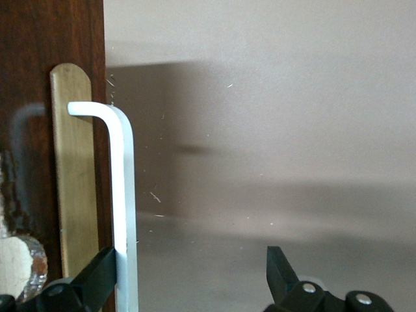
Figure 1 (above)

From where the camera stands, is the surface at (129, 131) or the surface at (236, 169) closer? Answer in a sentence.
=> In the depth comparison of the surface at (129, 131) and the surface at (236, 169), the closer one is the surface at (129, 131).
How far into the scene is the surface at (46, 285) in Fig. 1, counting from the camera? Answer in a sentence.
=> In camera coordinates, the surface at (46, 285) in Fig. 1 has a depth of 14.0 cm.
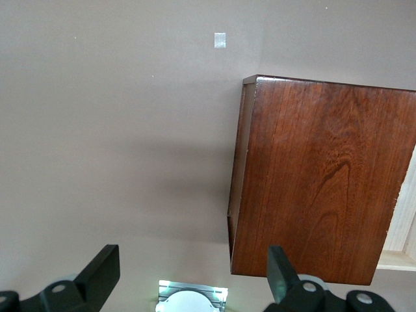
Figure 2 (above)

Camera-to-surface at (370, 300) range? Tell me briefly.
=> The surface at (370, 300) sits 9.2 cm from the camera.
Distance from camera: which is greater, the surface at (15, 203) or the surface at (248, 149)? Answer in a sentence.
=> Looking at the surface at (15, 203) and the surface at (248, 149), the one further back is the surface at (15, 203).
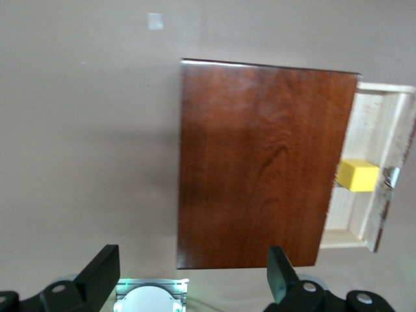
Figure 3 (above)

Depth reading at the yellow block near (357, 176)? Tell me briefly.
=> The yellow block near (357, 176) sits 46.3 cm from the camera.
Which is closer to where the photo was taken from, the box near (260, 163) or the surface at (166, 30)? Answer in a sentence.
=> Between the box near (260, 163) and the surface at (166, 30), the one more in the foreground is the box near (260, 163).
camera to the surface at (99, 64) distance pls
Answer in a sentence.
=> The camera sees the surface at (99, 64) at a depth of 51.2 cm.
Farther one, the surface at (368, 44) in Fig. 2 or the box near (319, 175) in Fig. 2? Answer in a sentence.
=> Measured from the camera, the farther of the surface at (368, 44) in Fig. 2 and the box near (319, 175) in Fig. 2 is the surface at (368, 44) in Fig. 2.
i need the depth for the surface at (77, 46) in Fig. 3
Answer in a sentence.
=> In camera coordinates, the surface at (77, 46) in Fig. 3 has a depth of 49.7 cm.
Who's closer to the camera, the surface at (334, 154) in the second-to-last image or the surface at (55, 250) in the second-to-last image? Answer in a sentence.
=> Checking the surface at (334, 154) in the second-to-last image against the surface at (55, 250) in the second-to-last image, the one with less depth is the surface at (334, 154) in the second-to-last image.
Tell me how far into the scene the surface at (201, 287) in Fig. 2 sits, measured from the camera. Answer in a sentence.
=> The photo places the surface at (201, 287) in Fig. 2 at a depth of 71.4 cm.
